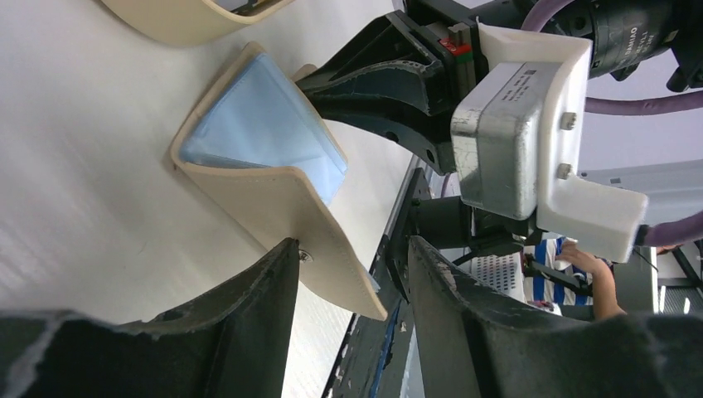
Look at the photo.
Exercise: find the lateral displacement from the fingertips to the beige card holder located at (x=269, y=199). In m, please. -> 0.031 m left
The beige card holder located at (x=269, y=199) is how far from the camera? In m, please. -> 0.134 m
